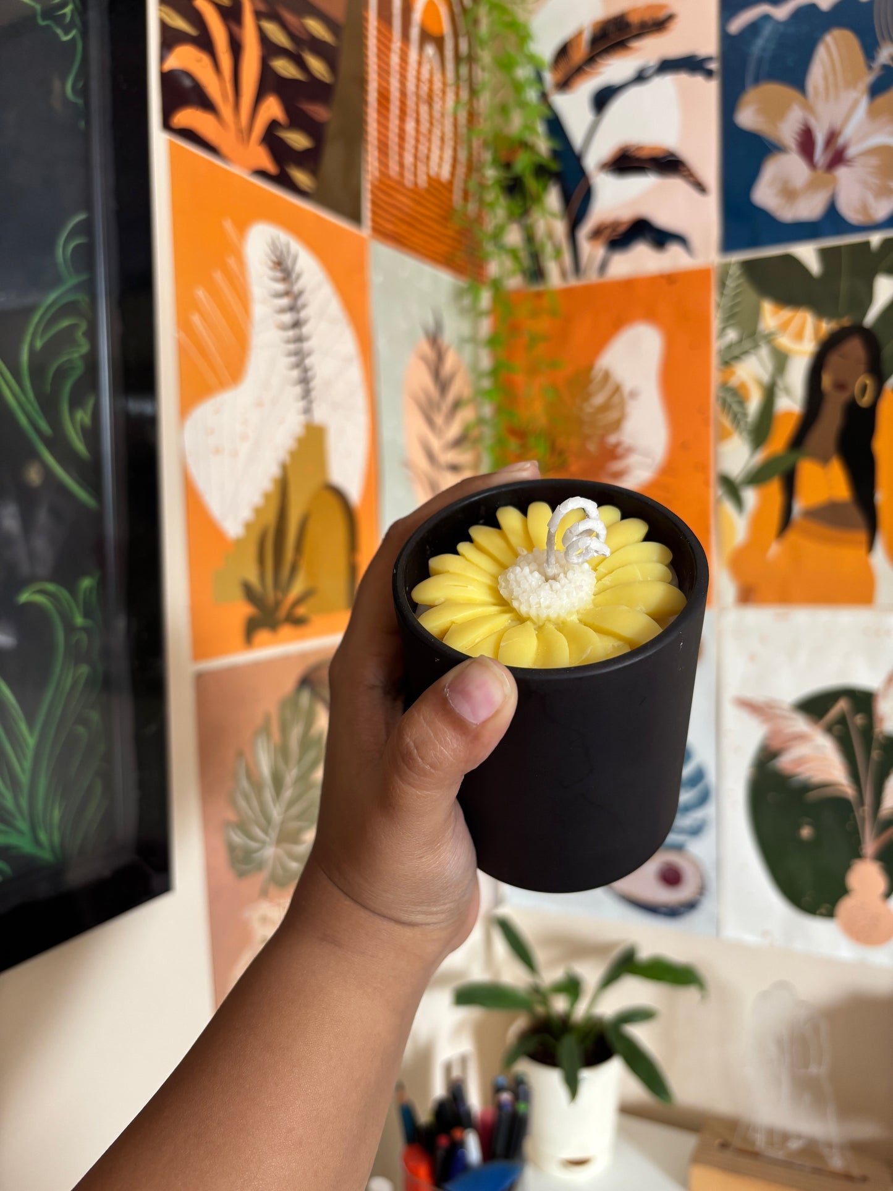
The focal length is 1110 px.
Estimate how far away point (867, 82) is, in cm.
81.1
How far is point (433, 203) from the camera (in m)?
0.90
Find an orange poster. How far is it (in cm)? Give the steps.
Location: (270, 410)
Edge pixels: (256, 185), (285, 642)
Apparent size = sqrt((285 - 256)^2 + (642 - 185)^2) = 458 px
Real size: about 29.6 cm
Distance = focal length * real size / apparent size = 1110 * 29.6 / 458 = 71.7 cm
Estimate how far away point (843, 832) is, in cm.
86.2
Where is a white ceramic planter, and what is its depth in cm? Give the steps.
Location: (573, 1122)
Edge pixels: (569, 1182), (584, 1067)
Apparent size = sqrt((584 - 569)^2 + (1182 - 1067)^2) = 116 px
Real size: about 9.2 cm
Distance = focal length * real size / apparent size = 1110 * 9.2 / 116 = 88.0 cm
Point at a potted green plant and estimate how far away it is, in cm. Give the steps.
Location: (576, 1053)
Edge pixels: (574, 972), (579, 1177)
Apparent size = sqrt((579 - 574)^2 + (1177 - 972)^2) = 205 px
Real size: about 16.6 cm
Distance = focal length * real size / apparent size = 1110 * 16.6 / 205 = 89.9 cm
